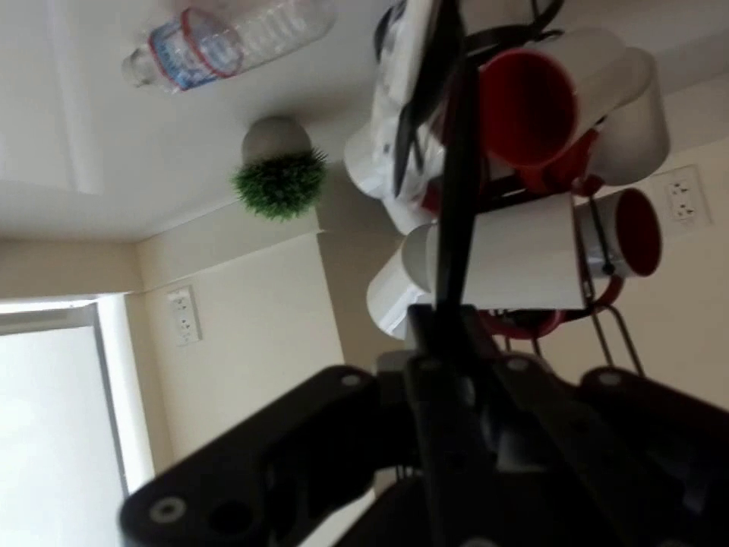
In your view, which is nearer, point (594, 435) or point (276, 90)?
point (594, 435)

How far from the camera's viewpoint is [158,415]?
1120 millimetres

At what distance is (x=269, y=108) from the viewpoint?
2.139ft

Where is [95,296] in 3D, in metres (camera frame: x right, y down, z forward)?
(-0.525, 0.045, 1.061)

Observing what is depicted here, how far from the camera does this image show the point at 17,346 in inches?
39.48

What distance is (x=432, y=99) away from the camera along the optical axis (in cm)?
24.8

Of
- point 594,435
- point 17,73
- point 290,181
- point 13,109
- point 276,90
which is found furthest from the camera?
point 290,181

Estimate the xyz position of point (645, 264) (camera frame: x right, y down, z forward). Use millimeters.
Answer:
(272, -8, 556)

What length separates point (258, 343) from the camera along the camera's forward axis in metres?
1.009

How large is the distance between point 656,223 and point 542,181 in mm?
190

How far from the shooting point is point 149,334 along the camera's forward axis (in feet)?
3.738

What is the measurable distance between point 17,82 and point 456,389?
20.91 inches

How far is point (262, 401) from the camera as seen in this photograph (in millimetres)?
1009

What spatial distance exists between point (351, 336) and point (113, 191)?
0.441 meters

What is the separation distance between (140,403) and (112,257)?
0.298 meters

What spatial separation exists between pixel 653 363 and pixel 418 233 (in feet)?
2.325

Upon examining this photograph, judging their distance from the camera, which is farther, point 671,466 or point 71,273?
point 71,273

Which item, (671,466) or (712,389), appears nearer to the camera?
(671,466)

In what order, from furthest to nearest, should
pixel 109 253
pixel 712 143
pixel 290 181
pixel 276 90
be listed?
pixel 109 253
pixel 712 143
pixel 290 181
pixel 276 90

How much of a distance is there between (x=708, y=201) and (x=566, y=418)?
1022 mm

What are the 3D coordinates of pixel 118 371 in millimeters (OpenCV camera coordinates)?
(-508, 203, 1123)

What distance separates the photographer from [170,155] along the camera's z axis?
0.720 metres

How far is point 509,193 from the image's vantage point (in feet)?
1.616
